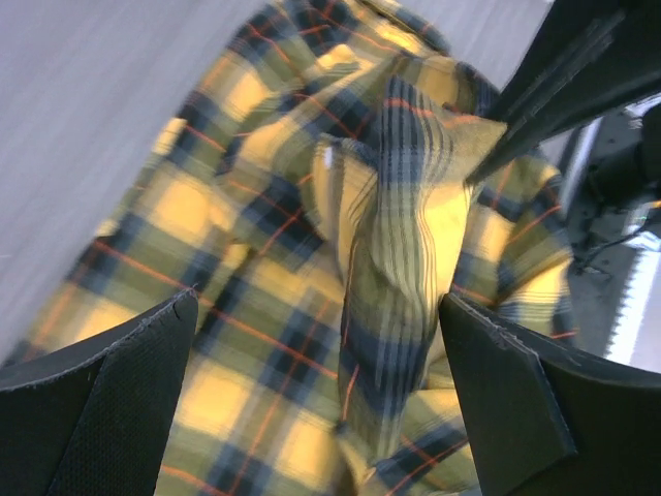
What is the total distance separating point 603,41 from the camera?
10.9cm

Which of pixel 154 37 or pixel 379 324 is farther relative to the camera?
pixel 154 37

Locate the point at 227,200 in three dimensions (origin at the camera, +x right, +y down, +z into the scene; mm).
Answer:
(-97, -46, 379)

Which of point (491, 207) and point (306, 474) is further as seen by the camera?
point (491, 207)

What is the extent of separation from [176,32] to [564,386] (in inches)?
19.27

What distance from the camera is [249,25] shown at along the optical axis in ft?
1.386

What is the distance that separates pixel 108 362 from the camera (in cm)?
8.8

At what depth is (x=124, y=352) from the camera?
0.095m

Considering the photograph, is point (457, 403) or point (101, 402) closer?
point (101, 402)

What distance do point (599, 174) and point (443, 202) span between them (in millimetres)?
401

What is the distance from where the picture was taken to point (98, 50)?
0.417 m

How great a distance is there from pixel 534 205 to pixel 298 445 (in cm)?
33.4

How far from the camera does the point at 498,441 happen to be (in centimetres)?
10.3

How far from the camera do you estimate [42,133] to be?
0.393m

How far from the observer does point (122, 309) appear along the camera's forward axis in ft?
1.171

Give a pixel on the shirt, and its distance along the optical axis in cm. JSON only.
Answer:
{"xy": [278, 300], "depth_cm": 38.1}

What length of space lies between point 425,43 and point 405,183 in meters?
0.388

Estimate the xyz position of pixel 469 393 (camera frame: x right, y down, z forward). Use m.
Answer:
(0.042, 0.044, 0.123)
